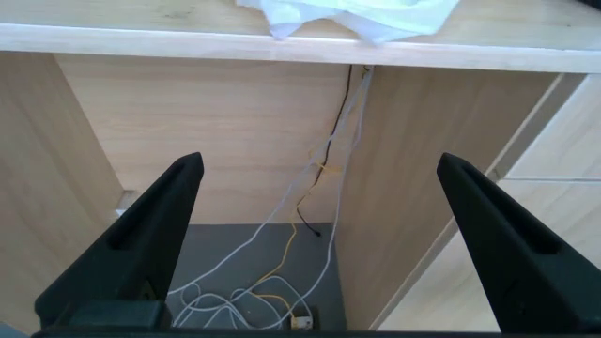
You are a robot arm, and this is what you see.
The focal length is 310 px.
- greater camera distance (the surface at (185, 194), the surface at (332, 144)): surface at (332, 144)
- range delta the surface at (300, 236) minus the surface at (411, 52) (centimeters): 91
- distance from camera to the surface at (170, 102) (centimeters): 75
- farthest of the surface at (310, 248) and the surface at (395, 257): surface at (310, 248)
